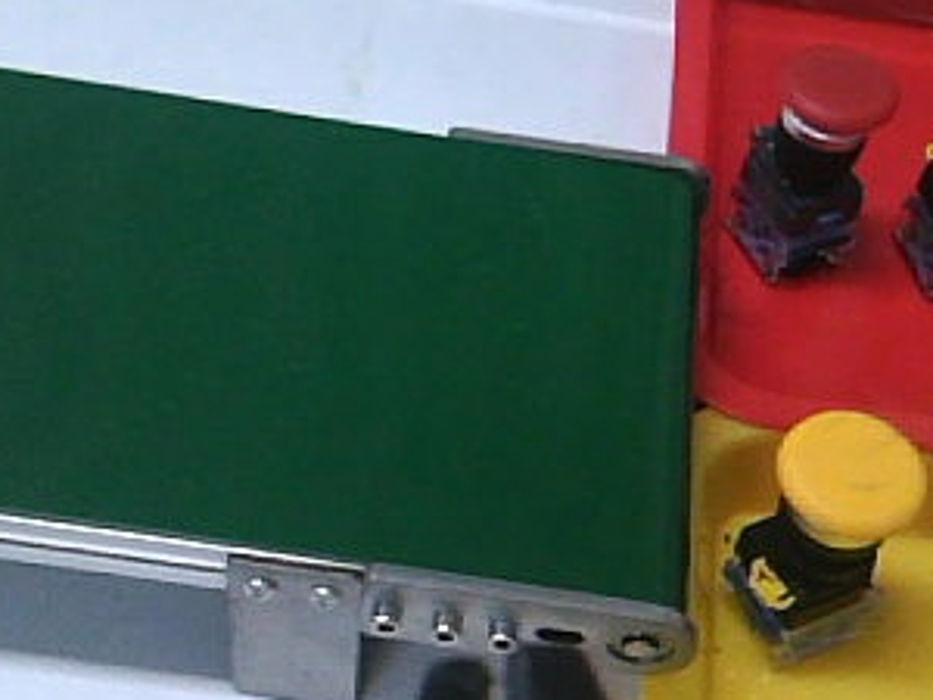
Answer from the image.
farther item, the yellow button at (850, 468) vs the red button at (841, 88): The red button
width of the red button at (841, 88) in scene: 3.4cm
breadth of the yellow button at (850, 468): 3.6cm
Euclidean the yellow button at (850, 468)–the red button at (841, 88): 14.1cm
